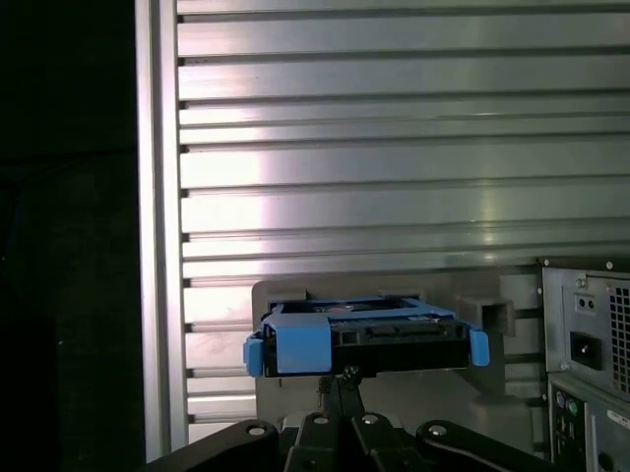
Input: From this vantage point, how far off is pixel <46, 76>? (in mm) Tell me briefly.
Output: Close to 1129 mm.
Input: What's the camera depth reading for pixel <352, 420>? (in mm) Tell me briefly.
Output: Estimated at 116 mm.
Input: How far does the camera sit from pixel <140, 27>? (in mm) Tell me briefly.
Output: About 347 mm.
